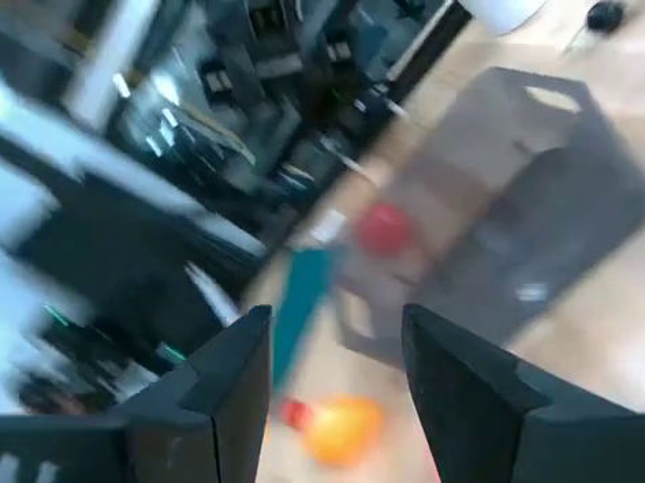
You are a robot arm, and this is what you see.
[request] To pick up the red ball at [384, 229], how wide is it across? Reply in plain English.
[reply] It's about 49 millimeters across.
